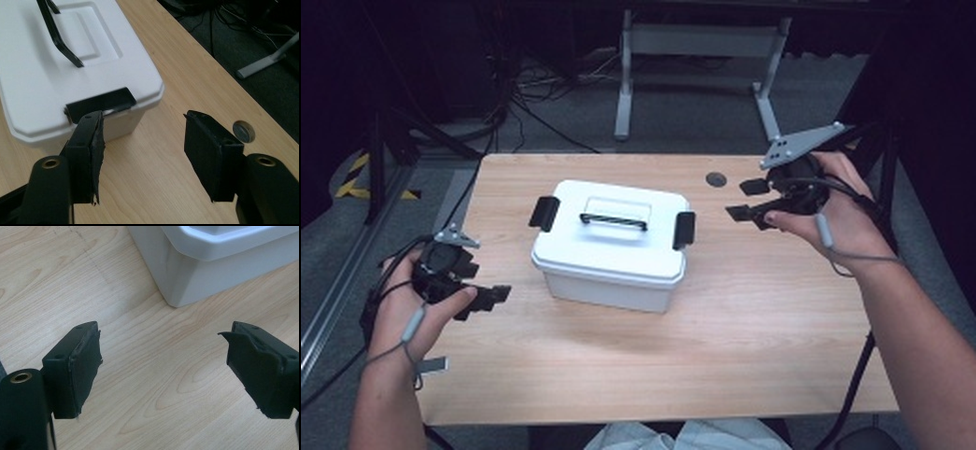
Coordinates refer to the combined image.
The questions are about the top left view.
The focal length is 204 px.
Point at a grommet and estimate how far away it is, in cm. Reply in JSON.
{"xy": [242, 131], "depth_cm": 41.2}
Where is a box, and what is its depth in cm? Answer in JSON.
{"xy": [71, 56], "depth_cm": 21.2}
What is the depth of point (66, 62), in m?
0.23
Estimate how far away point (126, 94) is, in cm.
21.9
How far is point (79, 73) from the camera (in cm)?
22.9
